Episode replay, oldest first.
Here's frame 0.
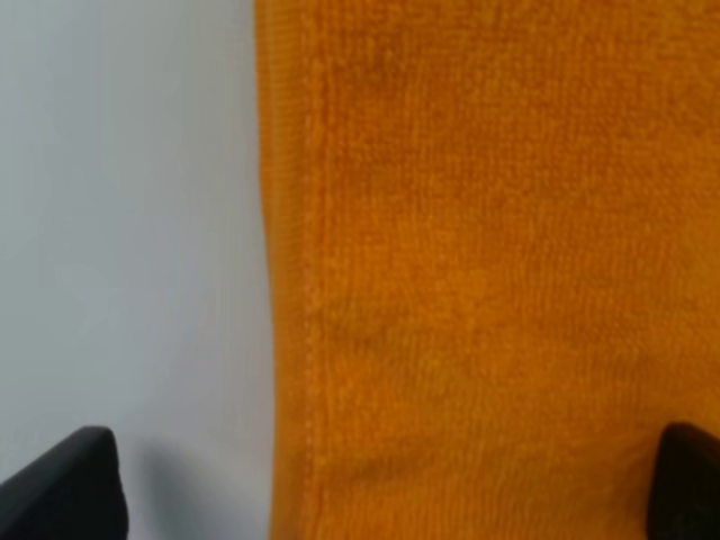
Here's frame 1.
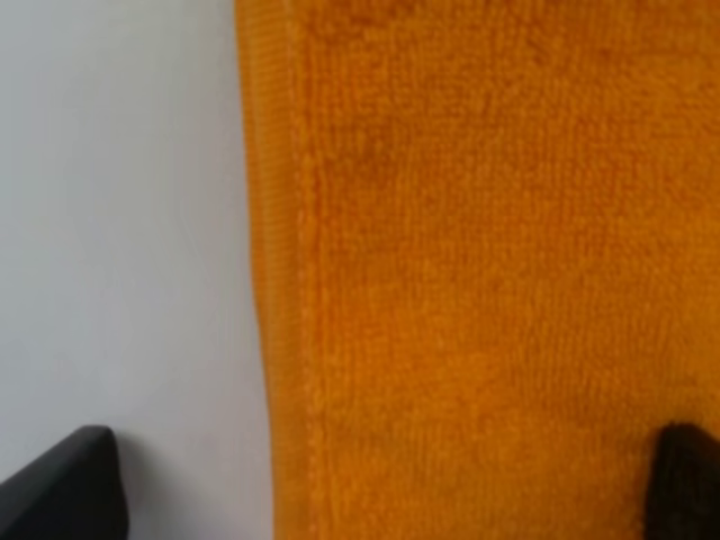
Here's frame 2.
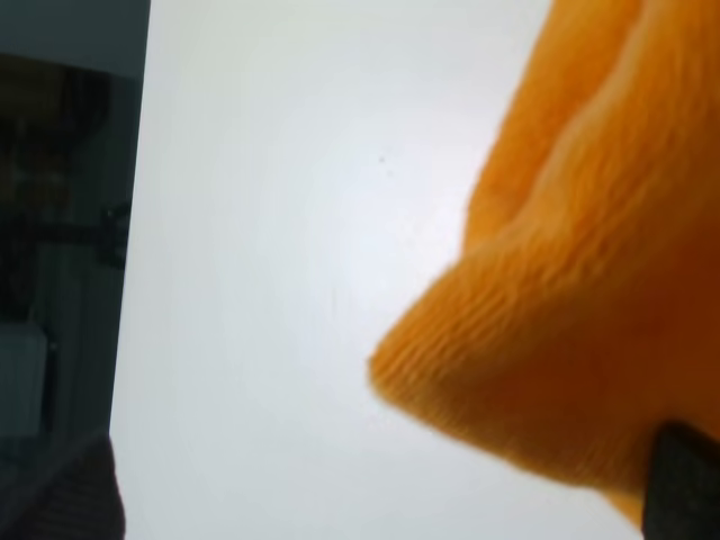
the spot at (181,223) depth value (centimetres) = 47.2
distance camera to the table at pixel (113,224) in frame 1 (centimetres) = 10.9
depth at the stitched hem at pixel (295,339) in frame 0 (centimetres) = 11.3
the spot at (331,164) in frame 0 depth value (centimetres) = 10.5
